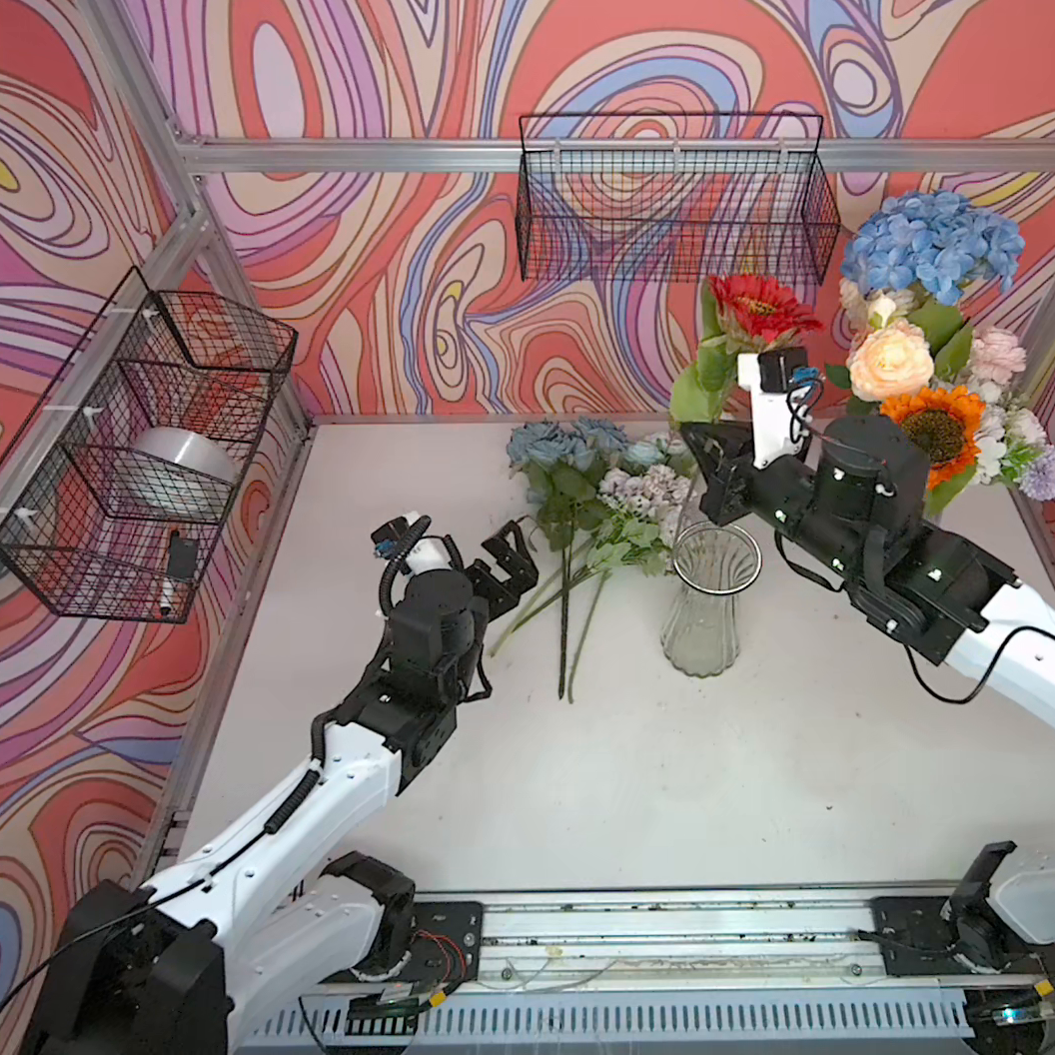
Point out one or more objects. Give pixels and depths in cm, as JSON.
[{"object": "pink peony flower stem", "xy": [998, 356], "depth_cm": 85.8}, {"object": "pastel mixed flower bouquet", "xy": [1013, 450], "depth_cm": 79.1}, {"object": "blue hydrangea flower stem", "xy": [936, 241], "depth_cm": 75.4}, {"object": "silver tape roll", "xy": [183, 472], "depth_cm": 70.9}]
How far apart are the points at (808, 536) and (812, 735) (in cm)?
43.2
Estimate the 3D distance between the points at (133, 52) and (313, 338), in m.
0.425
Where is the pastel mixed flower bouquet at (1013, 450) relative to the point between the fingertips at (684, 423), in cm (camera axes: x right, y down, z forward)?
36.6, 1.9, 11.9
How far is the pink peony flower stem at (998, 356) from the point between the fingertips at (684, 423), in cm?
43.8
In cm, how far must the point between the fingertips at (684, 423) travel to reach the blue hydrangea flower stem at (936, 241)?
34.1
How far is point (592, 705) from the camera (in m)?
0.919
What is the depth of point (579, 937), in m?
0.758
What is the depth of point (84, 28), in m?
0.781
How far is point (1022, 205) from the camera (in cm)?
101.3
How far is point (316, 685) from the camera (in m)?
0.631
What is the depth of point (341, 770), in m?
0.533
